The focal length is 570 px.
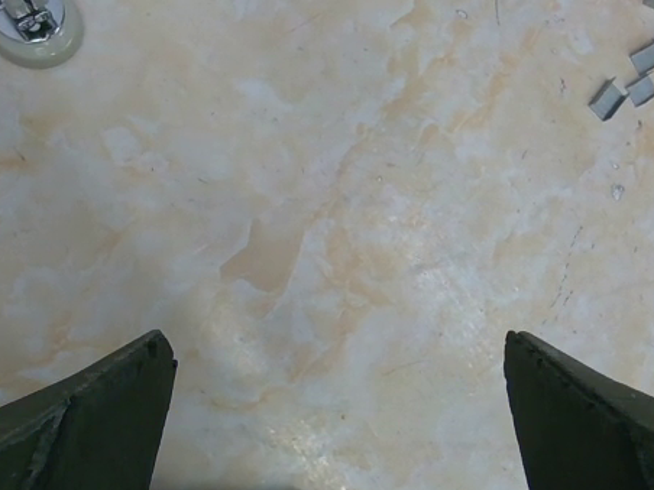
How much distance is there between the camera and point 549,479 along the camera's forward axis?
113mm

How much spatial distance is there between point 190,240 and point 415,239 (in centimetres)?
10.8

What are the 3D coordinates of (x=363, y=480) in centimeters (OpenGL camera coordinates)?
(1.7, -11.0, -25.8)

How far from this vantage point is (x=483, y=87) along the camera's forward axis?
299 millimetres

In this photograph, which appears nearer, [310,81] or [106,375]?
[106,375]

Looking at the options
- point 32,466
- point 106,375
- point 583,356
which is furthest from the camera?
point 583,356

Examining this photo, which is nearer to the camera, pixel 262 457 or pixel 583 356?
pixel 262 457

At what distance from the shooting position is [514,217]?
0.966 ft

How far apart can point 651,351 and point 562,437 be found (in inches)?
9.55

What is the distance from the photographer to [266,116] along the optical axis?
26.7 centimetres

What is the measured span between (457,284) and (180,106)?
15.7 centimetres

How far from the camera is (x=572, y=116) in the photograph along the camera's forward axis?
31.1 centimetres

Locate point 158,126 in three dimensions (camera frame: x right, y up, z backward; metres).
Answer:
(-0.075, 0.052, -0.254)

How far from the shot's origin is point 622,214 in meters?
0.312

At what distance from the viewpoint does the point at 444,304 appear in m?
0.279

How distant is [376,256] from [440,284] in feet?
0.117

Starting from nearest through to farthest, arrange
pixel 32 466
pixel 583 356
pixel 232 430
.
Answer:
pixel 32 466, pixel 232 430, pixel 583 356

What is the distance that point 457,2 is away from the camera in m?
0.301

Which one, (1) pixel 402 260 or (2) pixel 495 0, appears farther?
(2) pixel 495 0

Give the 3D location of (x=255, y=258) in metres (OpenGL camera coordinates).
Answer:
(-0.032, -0.006, -0.258)

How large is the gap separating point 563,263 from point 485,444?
0.104 m

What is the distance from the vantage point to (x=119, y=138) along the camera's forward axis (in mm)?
249

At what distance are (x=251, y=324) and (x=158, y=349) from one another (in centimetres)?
11.7
